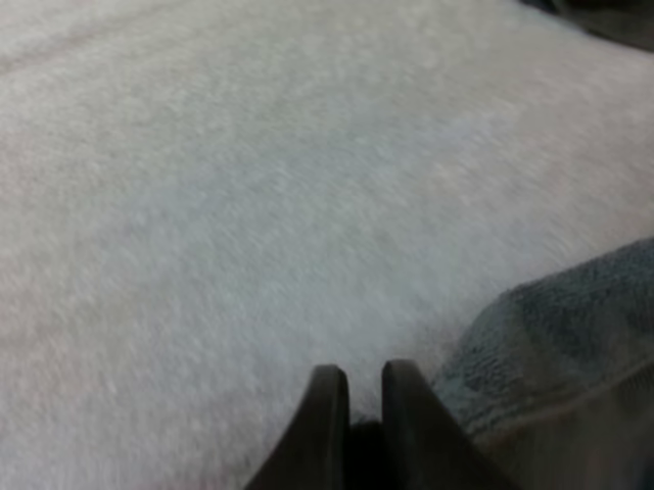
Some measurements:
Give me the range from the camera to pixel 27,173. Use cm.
26.1 centimeters.

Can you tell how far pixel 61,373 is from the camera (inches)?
8.7 inches.

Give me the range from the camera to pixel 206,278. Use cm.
23.8 centimeters.

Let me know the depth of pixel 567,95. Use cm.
28.8 centimeters.

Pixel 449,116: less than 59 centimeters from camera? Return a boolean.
True

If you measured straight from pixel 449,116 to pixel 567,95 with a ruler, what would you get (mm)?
58 millimeters.

